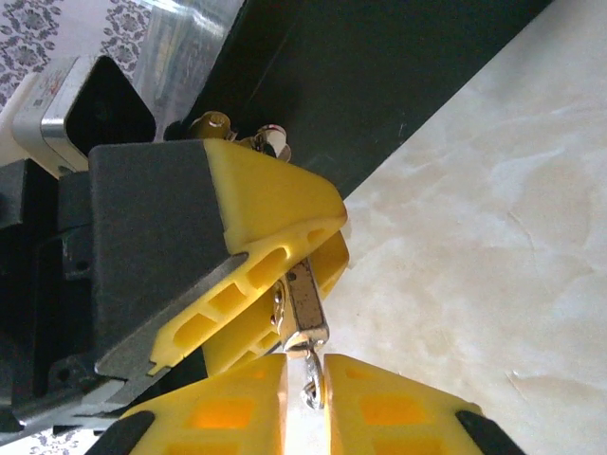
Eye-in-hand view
distance camera to the padlock near (303, 303)	9.5 centimetres
Wrist image vertical direction from the tool axis for the padlock near (303, 303)	up
